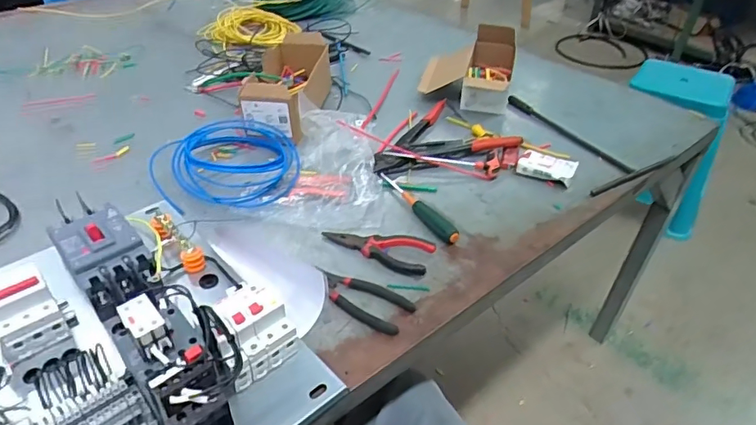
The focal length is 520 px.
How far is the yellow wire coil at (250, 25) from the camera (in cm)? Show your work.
Edge pixels: (199, 33), (301, 29)
True span across the view ≈ 24.5 cm
Span in pixels = √((301 - 199)² + (33 - 29)²) = 102 px
Depth = focal length · true span / span in pixels = 520 · 24.5 / 102 = 124.9 cm
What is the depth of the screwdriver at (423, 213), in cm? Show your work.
Edge pixels: (380, 173), (457, 241)
True span across the view ≈ 14.6 cm
Span in pixels = √((457 - 380)² + (241 - 173)²) = 103 px
Depth = focal length · true span / span in pixels = 520 · 14.6 / 103 = 73.7 cm
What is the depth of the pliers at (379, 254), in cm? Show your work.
Edge pixels: (322, 232), (436, 249)
True span across the view ≈ 15.0 cm
Span in pixels = √((436 - 322)² + (249 - 232)²) = 115 px
Depth = focal length · true span / span in pixels = 520 · 15.0 / 115 = 67.8 cm
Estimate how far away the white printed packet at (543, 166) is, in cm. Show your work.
Edge pixels: (518, 159), (574, 175)
True span across the view ≈ 9.2 cm
Span in pixels = √((574 - 518)² + (175 - 159)²) = 58 px
Depth = focal length · true span / span in pixels = 520 · 9.2 / 58 = 82.5 cm
